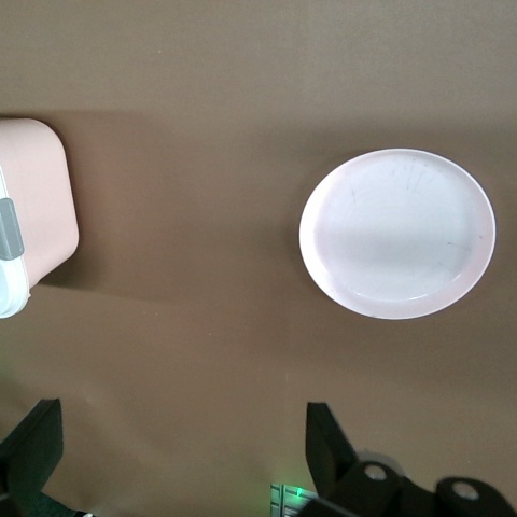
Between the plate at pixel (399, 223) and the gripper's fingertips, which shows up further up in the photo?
The plate at pixel (399, 223).
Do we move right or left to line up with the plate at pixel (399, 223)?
Right.
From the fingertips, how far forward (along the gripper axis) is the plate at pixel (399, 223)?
27.3 centimetres.
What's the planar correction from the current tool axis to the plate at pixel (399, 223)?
20.2 centimetres to the right; 6.7 centimetres up.
